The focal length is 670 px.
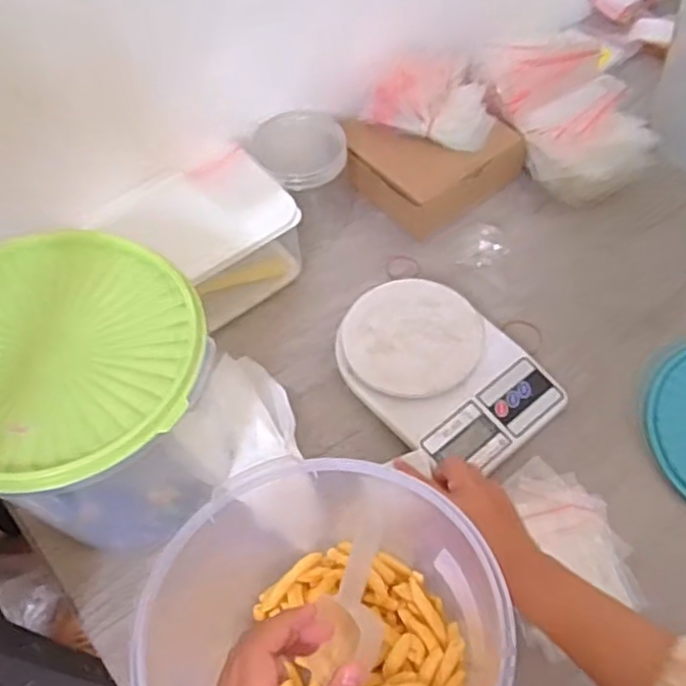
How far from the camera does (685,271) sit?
2.391 feet

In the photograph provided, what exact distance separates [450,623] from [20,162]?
1.810ft

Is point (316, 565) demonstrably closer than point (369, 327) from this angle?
Yes

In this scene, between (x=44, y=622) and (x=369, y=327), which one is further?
(x=44, y=622)

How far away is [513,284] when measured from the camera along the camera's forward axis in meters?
0.716

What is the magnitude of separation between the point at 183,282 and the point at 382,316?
0.231 metres

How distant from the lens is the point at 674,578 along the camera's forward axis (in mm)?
529

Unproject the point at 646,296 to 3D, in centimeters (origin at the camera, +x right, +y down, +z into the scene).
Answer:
(33.3, -4.6, 72.3)

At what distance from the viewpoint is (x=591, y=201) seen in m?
0.767

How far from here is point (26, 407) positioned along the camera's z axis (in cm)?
46.9

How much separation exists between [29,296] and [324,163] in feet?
1.122

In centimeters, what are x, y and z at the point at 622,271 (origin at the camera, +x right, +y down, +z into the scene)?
(31.2, -7.4, 74.2)

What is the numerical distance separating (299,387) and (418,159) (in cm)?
28.3

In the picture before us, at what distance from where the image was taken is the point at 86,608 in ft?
1.859

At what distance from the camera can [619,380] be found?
63.9cm

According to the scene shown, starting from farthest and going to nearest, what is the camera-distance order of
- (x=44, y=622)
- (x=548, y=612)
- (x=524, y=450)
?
(x=44, y=622) > (x=524, y=450) > (x=548, y=612)

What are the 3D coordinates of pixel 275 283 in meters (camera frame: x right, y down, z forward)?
(-0.069, -0.057, 0.747)

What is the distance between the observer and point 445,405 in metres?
0.622

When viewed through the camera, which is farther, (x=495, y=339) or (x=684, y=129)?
(x=684, y=129)

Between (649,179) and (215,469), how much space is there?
56.6 cm

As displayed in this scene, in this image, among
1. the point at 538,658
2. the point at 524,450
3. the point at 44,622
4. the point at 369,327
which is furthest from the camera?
the point at 44,622

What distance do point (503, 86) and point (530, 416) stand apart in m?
0.393

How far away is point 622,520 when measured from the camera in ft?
1.819
